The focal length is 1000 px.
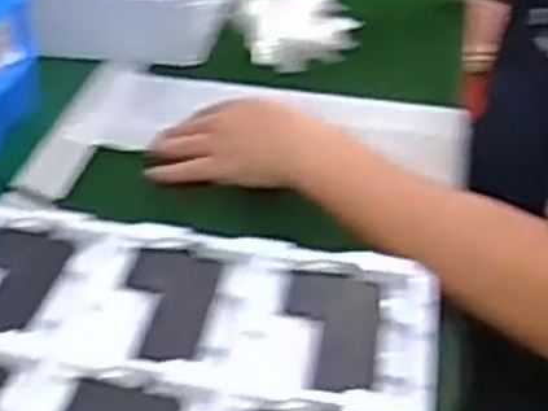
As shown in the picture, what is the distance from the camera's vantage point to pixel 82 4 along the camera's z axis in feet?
3.00

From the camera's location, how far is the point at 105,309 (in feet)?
1.96

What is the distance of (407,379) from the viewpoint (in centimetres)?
56.8

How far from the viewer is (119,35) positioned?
3.067ft

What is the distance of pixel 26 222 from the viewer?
66.3 cm

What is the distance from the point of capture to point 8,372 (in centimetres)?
54.0

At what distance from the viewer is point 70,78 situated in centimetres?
93.1

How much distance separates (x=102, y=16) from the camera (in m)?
0.92

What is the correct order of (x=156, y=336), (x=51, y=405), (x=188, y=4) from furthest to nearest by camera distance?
1. (x=188, y=4)
2. (x=156, y=336)
3. (x=51, y=405)

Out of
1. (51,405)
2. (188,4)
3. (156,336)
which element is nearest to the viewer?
(51,405)

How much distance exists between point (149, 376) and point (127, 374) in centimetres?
1.2

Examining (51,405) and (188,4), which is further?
(188,4)

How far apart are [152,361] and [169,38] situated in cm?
45.9

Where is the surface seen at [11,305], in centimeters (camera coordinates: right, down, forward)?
(-15.9, 6.0, 59.0)

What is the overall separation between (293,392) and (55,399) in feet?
0.43

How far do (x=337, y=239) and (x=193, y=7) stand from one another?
31.3cm

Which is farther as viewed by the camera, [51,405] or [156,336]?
[156,336]

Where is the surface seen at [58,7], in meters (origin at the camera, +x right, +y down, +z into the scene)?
(-0.195, -0.181, 0.904)

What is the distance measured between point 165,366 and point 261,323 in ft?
0.23

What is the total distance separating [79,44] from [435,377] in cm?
50.7

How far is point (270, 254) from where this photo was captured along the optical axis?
653mm

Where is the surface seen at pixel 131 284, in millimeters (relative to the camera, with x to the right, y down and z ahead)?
(-89, 49, 621)
